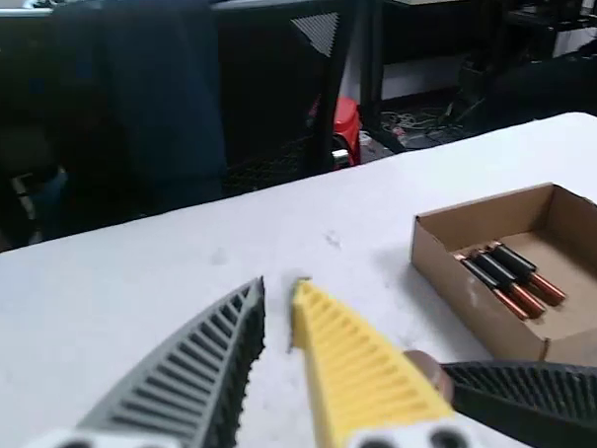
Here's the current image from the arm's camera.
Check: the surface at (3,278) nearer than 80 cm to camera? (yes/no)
yes
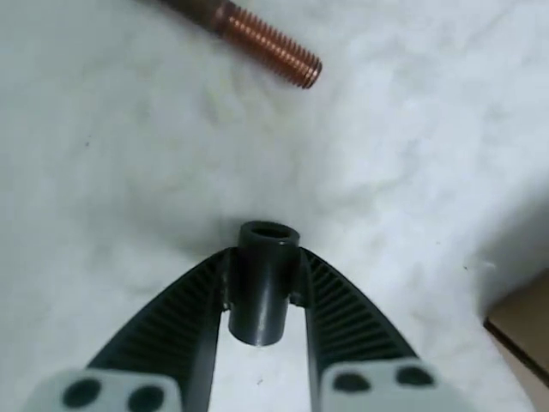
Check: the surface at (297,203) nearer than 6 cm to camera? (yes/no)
no
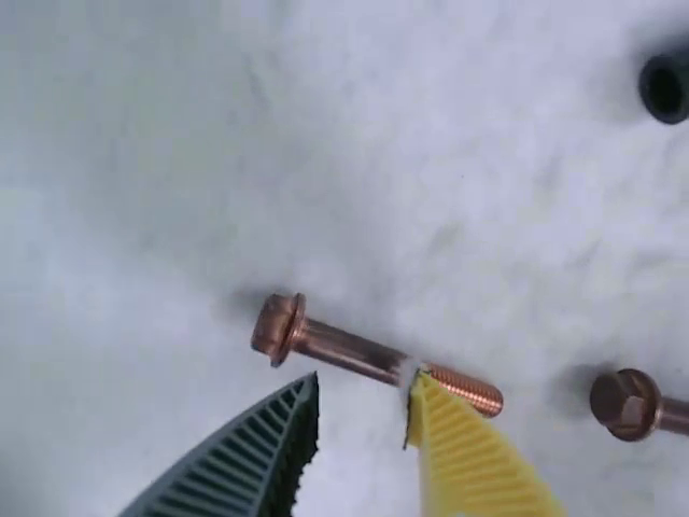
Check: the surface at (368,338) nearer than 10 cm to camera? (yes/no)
no
